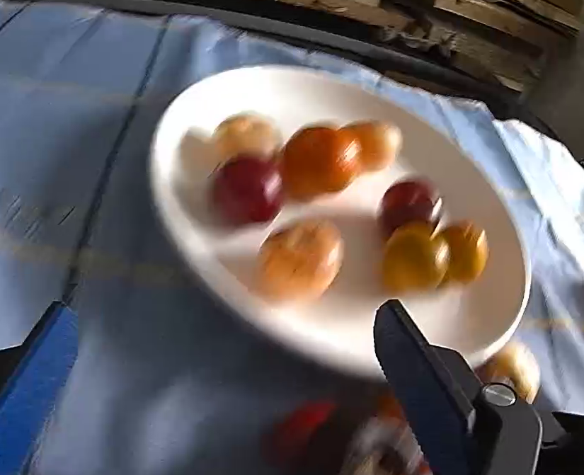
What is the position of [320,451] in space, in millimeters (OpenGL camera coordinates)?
(13, -79, -146)

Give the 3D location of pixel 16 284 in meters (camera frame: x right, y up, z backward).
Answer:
(-0.130, -0.026, -0.177)

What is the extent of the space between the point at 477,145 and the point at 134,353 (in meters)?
0.409

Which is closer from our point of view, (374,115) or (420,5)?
(374,115)

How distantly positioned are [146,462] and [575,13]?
187.5 cm

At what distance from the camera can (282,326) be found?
0.176m

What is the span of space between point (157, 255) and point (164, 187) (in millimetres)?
38

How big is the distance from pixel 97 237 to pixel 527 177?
0.438 meters

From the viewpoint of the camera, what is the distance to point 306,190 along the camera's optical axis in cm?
26.2

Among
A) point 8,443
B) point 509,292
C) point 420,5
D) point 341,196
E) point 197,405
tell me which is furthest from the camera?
point 420,5

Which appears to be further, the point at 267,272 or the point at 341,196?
the point at 341,196

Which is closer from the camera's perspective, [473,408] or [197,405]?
[473,408]

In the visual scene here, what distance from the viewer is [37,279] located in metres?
0.184

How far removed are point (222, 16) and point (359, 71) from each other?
933mm

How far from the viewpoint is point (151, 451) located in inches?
6.14

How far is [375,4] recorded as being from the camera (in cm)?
124.3

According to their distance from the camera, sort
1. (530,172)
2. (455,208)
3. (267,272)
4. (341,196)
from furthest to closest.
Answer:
1. (530,172)
2. (455,208)
3. (341,196)
4. (267,272)

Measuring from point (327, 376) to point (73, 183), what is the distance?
0.178 metres

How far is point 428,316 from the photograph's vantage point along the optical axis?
0.804 ft

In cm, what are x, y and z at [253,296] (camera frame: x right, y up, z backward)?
(-1.8, -2.9, -21.0)

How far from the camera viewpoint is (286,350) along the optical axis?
210mm

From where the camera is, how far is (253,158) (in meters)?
0.224

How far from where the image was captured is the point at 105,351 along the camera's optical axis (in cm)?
17.7
